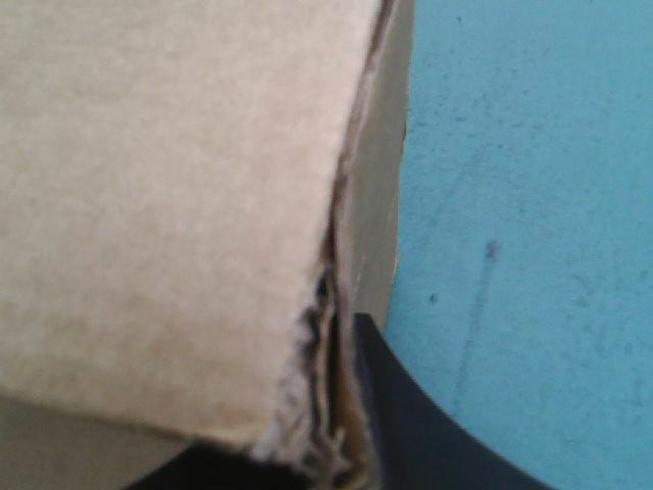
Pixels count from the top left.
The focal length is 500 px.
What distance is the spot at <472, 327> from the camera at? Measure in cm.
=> ~23.4 cm
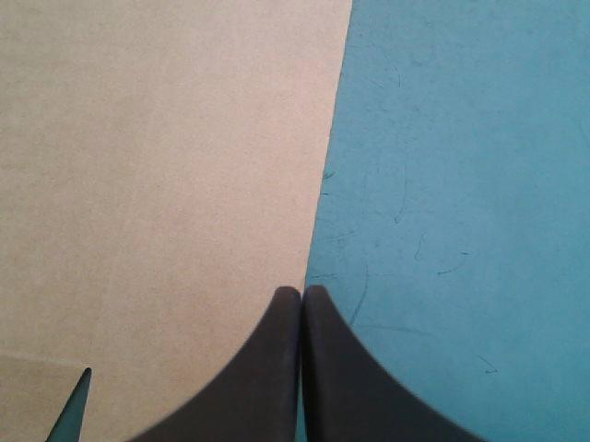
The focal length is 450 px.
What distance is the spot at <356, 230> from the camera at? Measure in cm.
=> ~25.3 cm
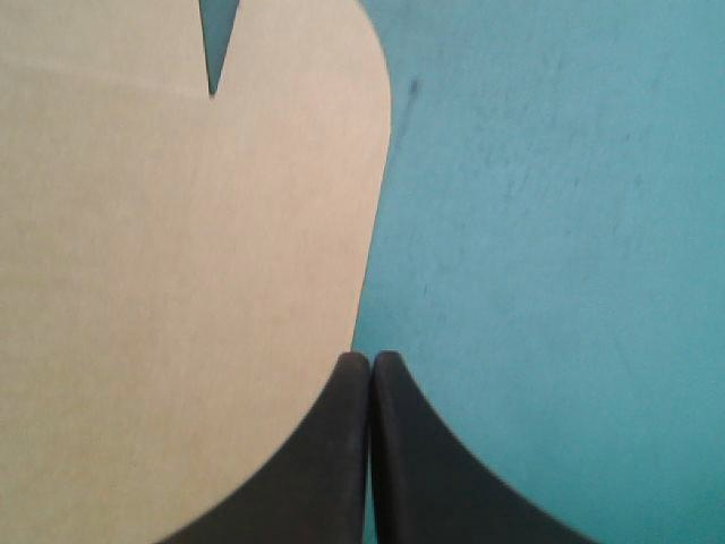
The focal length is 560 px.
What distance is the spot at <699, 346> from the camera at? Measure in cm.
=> ~33.0 cm
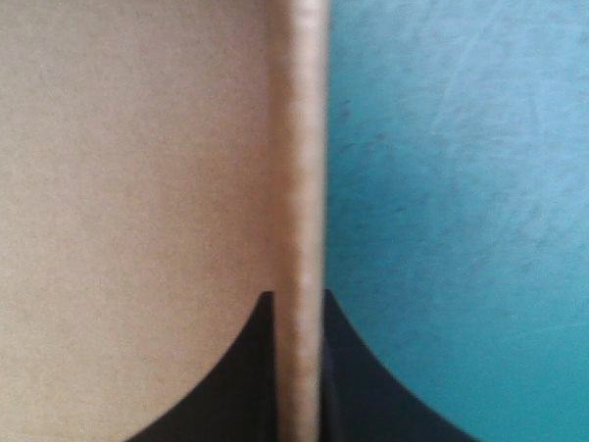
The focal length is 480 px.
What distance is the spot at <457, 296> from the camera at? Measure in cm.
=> ~16.1 cm
